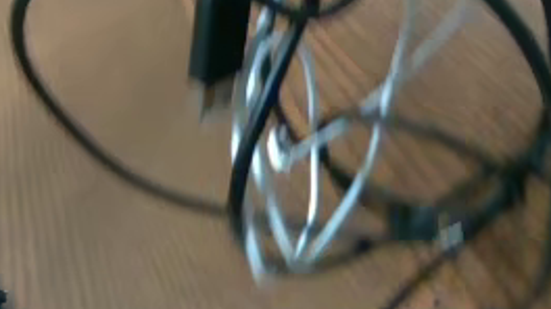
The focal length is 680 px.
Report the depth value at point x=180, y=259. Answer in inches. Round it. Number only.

15

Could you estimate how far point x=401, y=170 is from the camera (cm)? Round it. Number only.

36

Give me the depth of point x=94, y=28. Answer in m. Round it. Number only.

0.57

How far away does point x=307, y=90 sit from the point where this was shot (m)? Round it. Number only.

0.43

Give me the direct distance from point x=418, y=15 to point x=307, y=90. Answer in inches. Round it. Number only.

4

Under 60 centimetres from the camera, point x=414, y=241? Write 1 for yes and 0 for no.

1

